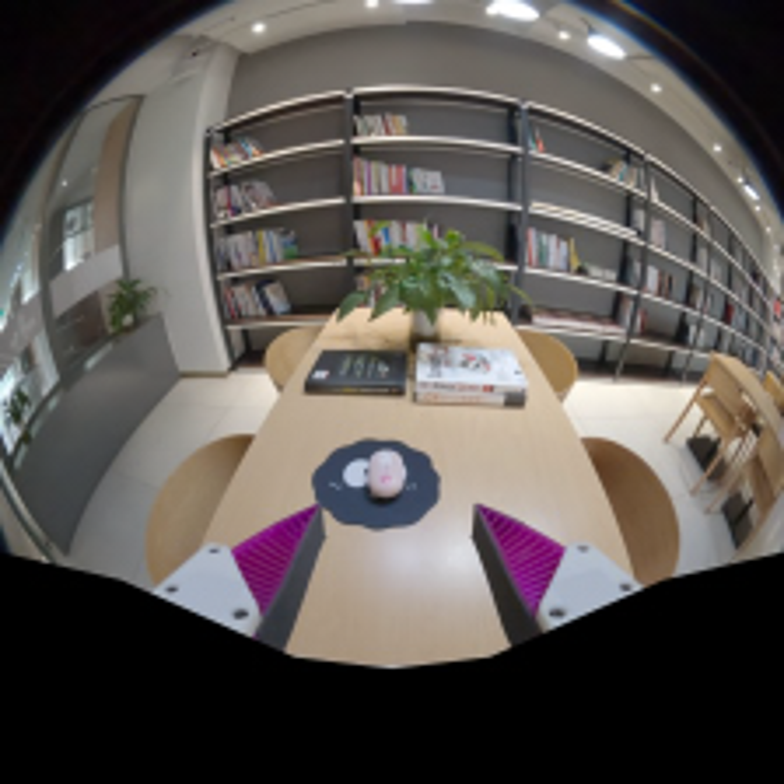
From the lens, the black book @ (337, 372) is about 0.766 metres away.
